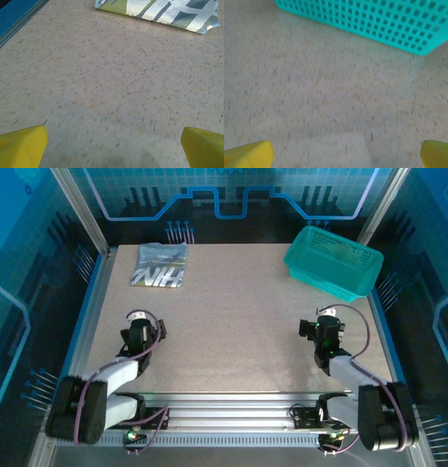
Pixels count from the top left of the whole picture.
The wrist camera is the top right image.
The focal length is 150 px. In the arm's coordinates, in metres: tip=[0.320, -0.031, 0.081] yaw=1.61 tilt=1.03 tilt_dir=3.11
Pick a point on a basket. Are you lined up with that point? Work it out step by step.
Basket: pixel (374, 23)
Where the gripper would land, going straight down: (338, 163)
Offset right in the image ~ 0.046 m
Offset up in the image ~ 0.180 m
Image right, in the arm's axes = (cos(yaw), sin(yaw)) = (cos(1.61), sin(1.61)) = (-0.039, 0.999)
Image up, in the arm's axes = (-sin(yaw), cos(yaw)) = (-0.999, -0.039)
Move = offset right * image right + offset up * image up = 0.046 * (-0.039, 0.999) + 0.180 * (-0.999, -0.039) = (-0.182, 0.039) m
Target = tip + move = (0.320, -0.031) + (-0.182, 0.039) = (0.138, 0.008) m
Distance to move = sqrt((-0.182)**2 + 0.039**2) = 0.186 m
Lined up (within 0.02 m)? 0.186 >= 0.02, so no
